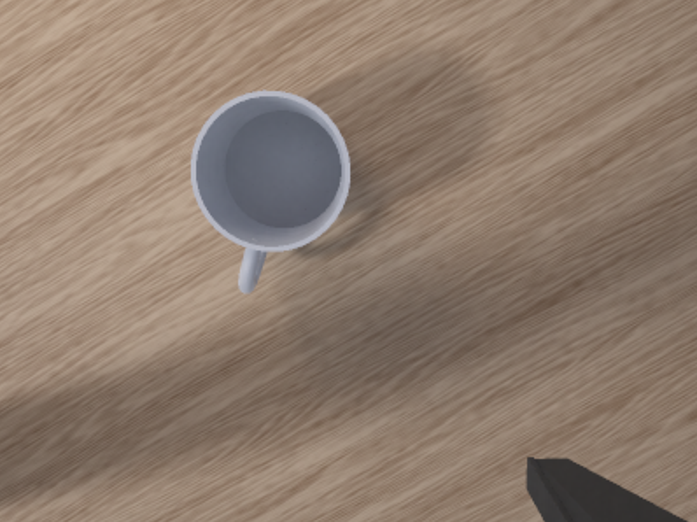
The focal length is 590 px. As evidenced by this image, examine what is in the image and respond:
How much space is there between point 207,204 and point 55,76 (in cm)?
17.5

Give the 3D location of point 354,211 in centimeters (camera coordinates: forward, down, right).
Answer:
(44.0, -3.7, 0.5)

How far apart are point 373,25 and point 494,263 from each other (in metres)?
0.196

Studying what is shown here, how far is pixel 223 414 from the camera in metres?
0.463

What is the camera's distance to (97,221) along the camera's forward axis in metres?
0.434

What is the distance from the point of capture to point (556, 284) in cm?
45.5

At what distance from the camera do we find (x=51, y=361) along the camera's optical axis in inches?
17.76

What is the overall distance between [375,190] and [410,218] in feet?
0.111

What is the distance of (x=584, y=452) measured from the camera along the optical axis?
18.87 inches

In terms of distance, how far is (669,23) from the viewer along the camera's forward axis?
42.5 centimetres

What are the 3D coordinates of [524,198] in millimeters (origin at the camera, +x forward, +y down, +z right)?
(443, -47, 132)

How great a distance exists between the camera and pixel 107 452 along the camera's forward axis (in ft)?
1.526

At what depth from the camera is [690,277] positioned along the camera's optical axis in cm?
45.8

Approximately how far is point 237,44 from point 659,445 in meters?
0.453

